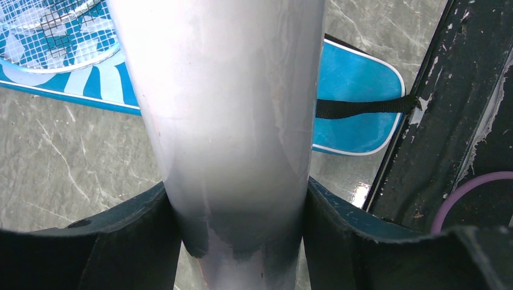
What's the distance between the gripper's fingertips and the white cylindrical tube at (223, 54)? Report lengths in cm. 9.9 cm
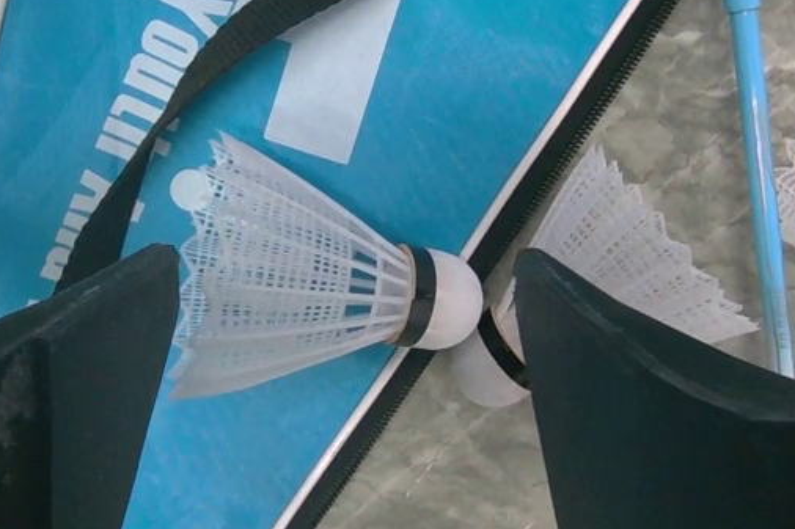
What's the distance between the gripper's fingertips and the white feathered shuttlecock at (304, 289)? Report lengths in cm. 1.3 cm
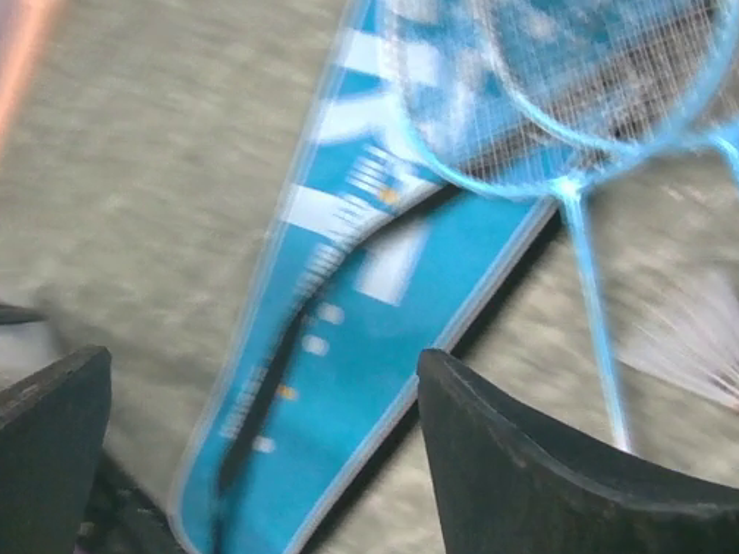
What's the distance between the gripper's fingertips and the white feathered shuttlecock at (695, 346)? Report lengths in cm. 27.3 cm
